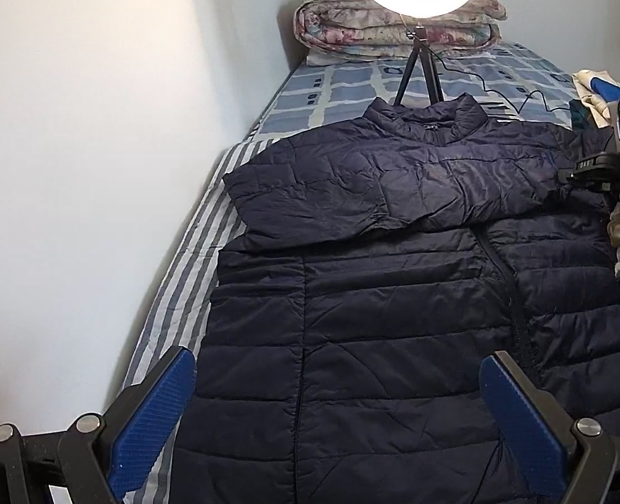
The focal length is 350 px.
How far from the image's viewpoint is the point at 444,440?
21.8 centimetres

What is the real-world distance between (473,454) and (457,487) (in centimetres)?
3.1

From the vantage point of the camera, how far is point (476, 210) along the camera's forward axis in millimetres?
385

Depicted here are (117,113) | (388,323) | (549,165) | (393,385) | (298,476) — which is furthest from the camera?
(549,165)

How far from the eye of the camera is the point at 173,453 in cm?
24.7

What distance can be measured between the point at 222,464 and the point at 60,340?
20.1 centimetres

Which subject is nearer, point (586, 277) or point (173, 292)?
point (586, 277)

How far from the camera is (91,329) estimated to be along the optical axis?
0.32m

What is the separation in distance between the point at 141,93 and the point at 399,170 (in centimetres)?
38.2

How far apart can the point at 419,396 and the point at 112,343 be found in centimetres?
33.7

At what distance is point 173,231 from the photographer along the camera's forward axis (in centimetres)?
49.7

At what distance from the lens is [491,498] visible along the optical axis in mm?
163

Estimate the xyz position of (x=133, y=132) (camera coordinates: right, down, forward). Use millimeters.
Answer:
(-236, -157, 396)

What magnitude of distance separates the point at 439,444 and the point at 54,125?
453 mm

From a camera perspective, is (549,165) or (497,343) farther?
(549,165)

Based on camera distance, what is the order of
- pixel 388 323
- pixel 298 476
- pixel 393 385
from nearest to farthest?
pixel 298 476, pixel 393 385, pixel 388 323

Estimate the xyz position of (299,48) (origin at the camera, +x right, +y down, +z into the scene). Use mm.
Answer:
(-57, -843, 1261)

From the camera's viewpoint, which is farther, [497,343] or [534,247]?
[534,247]

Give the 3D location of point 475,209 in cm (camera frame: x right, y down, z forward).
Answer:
(20.2, -5.3, 38.7)

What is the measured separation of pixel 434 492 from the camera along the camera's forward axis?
0.593ft

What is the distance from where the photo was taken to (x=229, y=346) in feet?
1.05

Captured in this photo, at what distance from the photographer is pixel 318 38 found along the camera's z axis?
1022mm

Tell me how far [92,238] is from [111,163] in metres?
0.10
